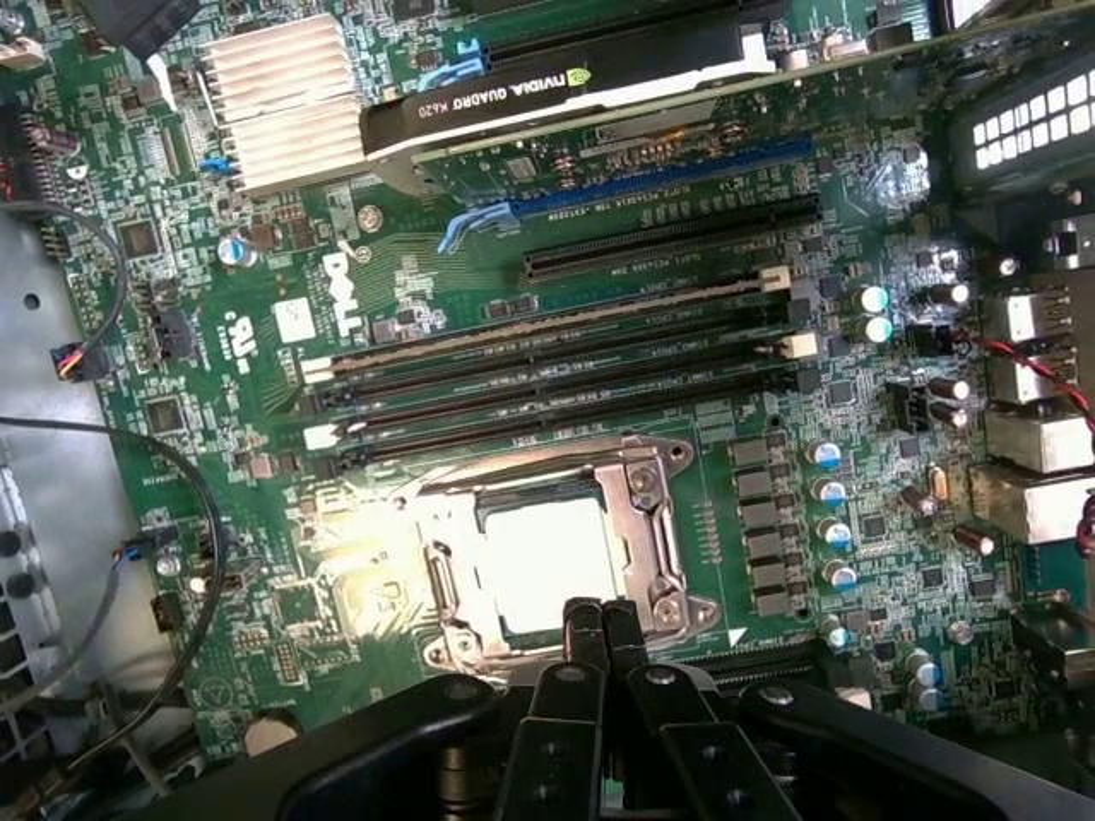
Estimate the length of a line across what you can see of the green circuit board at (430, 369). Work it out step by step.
Physical size ≈ 27.2 cm
Opposite edges: (101, 380), (916, 353)
Size in the image = √((916 - 101)² + (380 - 353)²) = 815 px
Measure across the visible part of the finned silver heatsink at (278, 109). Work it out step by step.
Physical size ≈ 4.2 cm
Opposite edges: (223, 123), (354, 90)
Size in the image = √((354 - 223)² + (123 - 90)²) = 135 px
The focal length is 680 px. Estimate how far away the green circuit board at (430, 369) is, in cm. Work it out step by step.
Depth = focal length · physical size / size in the image = 680 · 27.2 / 815 = 22.7 cm
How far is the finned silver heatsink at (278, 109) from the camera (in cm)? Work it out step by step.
Depth = focal length · physical size / size in the image = 680 · 4.2 / 135 = 21.2 cm
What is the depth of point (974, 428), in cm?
21.4
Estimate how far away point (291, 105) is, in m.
0.204
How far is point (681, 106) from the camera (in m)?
0.139
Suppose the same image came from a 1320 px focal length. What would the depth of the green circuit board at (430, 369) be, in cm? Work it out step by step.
Depth = focal length · physical size / size in the image = 1320 · 27.2 / 815 = 44.1 cm
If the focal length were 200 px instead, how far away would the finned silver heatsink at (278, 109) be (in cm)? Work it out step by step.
Depth = focal length · physical size / size in the image = 200 · 4.2 / 135 = 6.2 cm
